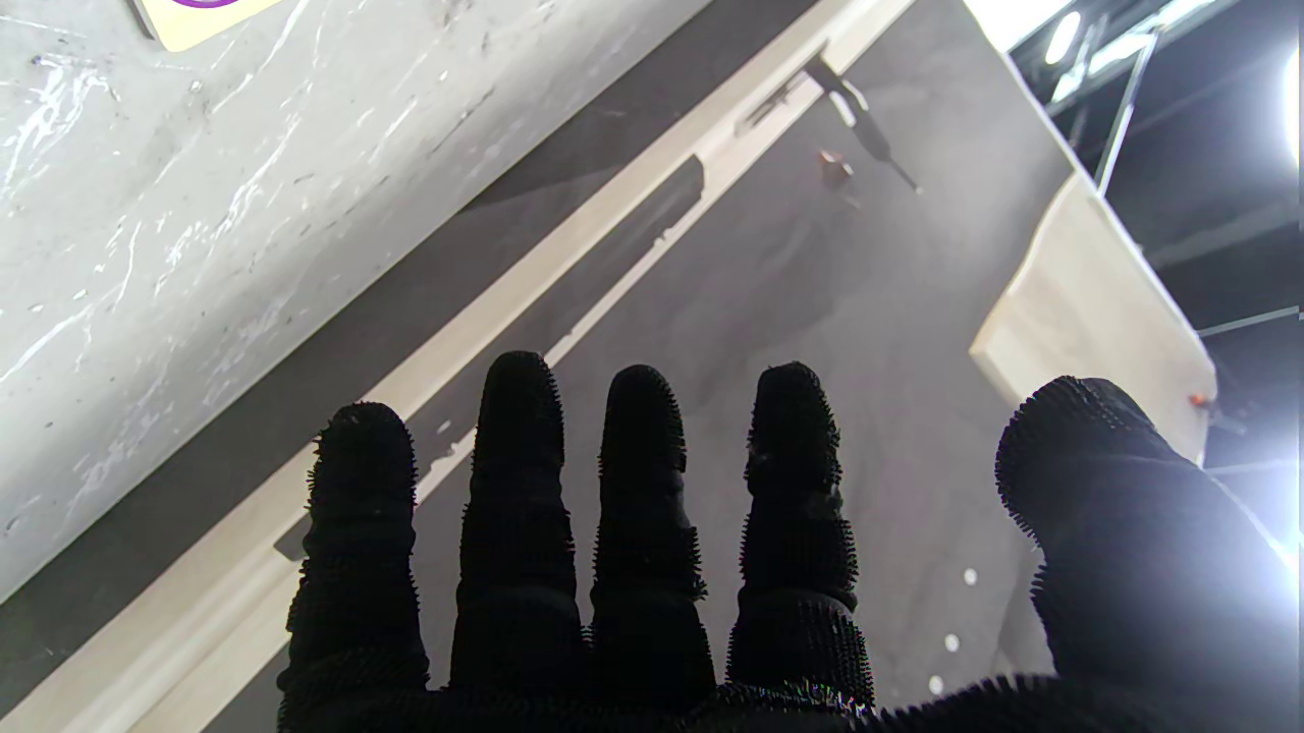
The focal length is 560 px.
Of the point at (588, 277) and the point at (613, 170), the point at (588, 277) is higher.
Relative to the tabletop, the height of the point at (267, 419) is 3 cm.
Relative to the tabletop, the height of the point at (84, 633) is 5 cm.
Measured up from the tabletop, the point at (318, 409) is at 5 cm.
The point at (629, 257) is 15 cm above the tabletop.
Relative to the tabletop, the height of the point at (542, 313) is 13 cm.
